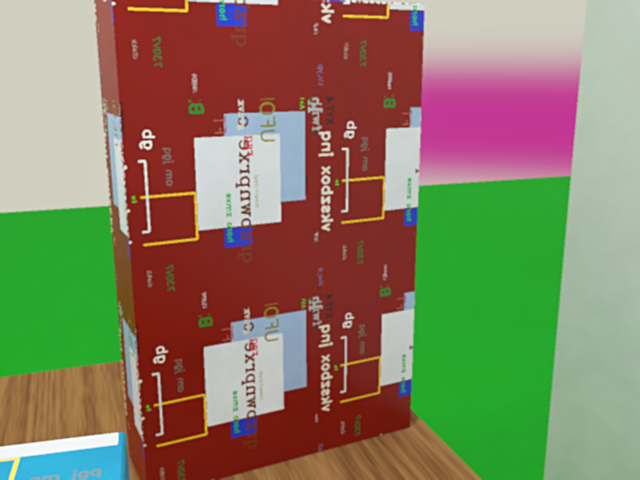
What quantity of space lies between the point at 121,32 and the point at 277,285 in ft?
0.540

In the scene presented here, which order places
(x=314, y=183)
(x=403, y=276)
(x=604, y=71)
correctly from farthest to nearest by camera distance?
(x=604, y=71) → (x=403, y=276) → (x=314, y=183)

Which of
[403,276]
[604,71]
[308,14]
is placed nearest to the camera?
[308,14]

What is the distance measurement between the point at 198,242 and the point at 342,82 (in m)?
0.124

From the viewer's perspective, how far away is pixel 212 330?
1.308 feet

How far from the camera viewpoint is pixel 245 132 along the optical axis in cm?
38.1

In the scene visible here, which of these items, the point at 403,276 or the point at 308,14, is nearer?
the point at 308,14

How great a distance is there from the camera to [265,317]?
412 millimetres

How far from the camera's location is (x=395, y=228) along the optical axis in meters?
0.440

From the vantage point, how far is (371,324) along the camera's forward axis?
1.471ft

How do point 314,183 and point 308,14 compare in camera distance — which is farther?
point 314,183

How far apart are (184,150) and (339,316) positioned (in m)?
0.145

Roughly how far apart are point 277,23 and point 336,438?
0.264 metres

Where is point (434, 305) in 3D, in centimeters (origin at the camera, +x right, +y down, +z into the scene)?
(45.0, 25.7, 270.9)

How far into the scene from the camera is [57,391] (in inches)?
21.17

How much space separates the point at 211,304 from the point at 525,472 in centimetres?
141.5

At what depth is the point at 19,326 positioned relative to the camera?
2495mm

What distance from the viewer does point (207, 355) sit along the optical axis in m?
0.401

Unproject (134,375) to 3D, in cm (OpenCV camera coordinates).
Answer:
(-10.7, 7.8, 39.7)

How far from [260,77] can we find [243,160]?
46mm

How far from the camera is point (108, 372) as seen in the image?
1.873 ft

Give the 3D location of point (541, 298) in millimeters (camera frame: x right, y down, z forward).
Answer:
(896, 237, 2789)

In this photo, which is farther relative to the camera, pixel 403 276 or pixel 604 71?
pixel 604 71
